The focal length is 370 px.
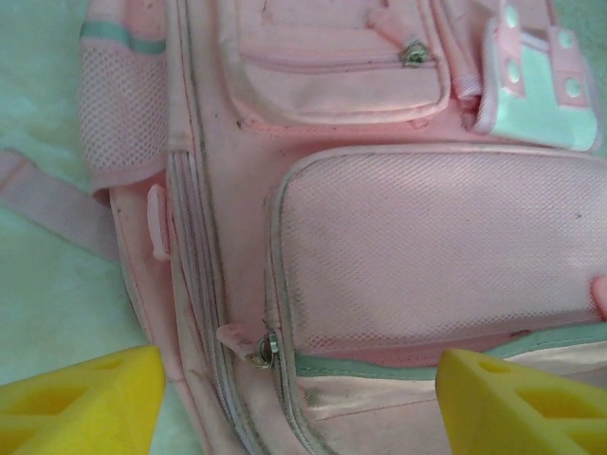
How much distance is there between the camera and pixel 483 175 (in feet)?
0.611

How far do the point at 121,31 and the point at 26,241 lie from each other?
0.402 feet

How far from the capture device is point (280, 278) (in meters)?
0.150

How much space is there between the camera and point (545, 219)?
0.196 meters

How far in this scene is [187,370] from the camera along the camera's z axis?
172mm

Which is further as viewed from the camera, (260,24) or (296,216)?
(260,24)

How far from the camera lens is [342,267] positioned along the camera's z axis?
0.519ft

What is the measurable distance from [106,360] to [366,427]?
11.0cm

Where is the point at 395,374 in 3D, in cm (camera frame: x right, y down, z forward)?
(3.9, 5.8, 14.8)

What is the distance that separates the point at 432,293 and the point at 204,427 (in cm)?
12.4

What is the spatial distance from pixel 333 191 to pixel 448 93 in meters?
0.086

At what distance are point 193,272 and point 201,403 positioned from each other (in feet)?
0.200

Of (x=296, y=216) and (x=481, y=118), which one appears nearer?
(x=296, y=216)

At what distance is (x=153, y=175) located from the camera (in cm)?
18.8

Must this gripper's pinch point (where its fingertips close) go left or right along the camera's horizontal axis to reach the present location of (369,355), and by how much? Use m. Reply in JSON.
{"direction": "right", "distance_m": 0.029}

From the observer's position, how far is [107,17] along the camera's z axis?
0.652ft

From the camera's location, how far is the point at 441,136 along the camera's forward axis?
0.192 m

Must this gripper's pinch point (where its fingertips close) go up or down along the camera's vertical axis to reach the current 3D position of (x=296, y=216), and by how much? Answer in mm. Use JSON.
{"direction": "up", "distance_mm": 40}

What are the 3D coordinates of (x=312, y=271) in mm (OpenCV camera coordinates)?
(6, 17, 154)

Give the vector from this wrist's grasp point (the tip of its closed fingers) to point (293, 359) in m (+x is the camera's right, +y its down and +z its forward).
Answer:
(-0.002, 0.015, 0.049)

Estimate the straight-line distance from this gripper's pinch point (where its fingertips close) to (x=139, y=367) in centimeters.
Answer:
3.8

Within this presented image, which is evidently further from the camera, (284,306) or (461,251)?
(461,251)

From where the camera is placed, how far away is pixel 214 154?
175 millimetres

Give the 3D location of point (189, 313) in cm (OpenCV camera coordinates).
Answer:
(-4.9, 3.8, 17.1)

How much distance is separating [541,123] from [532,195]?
0.165 feet
